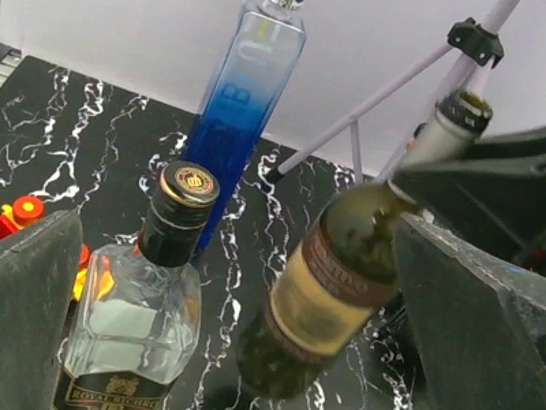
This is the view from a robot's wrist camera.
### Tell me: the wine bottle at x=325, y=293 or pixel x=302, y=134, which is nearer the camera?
the wine bottle at x=325, y=293

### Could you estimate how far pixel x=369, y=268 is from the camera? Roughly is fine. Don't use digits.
thirty-four centimetres

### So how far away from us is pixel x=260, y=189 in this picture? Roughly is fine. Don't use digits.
seventy-three centimetres

